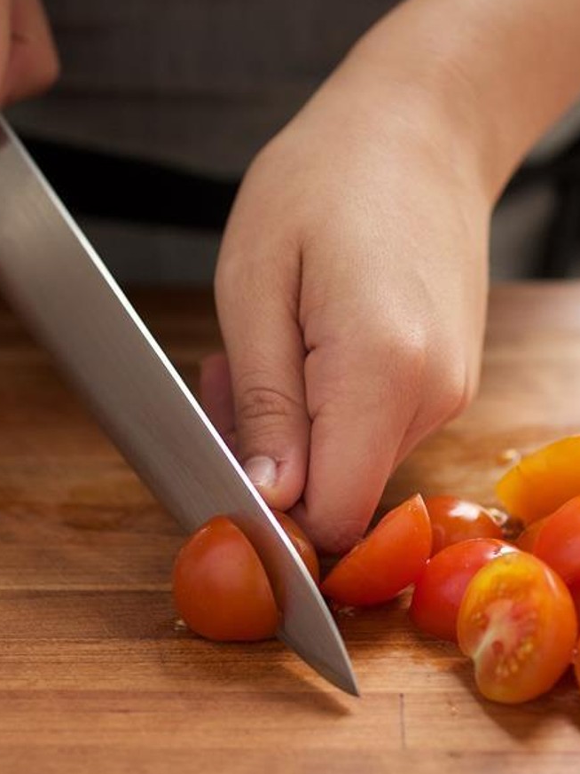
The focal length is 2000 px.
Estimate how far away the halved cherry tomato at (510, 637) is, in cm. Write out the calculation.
Opposite edges: (516, 551), (516, 704)
Real size ≈ 3.1 cm
Apparent size = 704 − 551 = 153 px
Distance from the camera = focal length × real size ÷ apparent size = 2000 × 3.1 ÷ 153 = 40.5 cm
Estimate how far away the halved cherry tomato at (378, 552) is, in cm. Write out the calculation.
Opposite edges: (326, 597), (424, 500)
Real size ≈ 2.9 cm
Apparent size = √((424 − 326)² + (597 − 500)²) = 138 px
Distance from the camera = focal length × real size ÷ apparent size = 2000 × 2.9 ÷ 138 = 42.0 cm
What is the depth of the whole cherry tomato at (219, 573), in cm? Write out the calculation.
Opposite edges: (225, 518), (225, 642)
Real size ≈ 2.6 cm
Apparent size = 642 − 518 = 124 px
Distance from the camera = focal length × real size ÷ apparent size = 2000 × 2.6 ÷ 124 = 41.9 cm
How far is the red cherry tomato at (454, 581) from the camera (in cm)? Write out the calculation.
Opposite edges: (487, 537), (422, 632)
Real size ≈ 2.4 cm
Apparent size = √((487 − 422)² + (632 − 537)²) = 115 px
Distance from the camera = focal length × real size ÷ apparent size = 2000 × 2.4 ÷ 115 = 41.7 cm
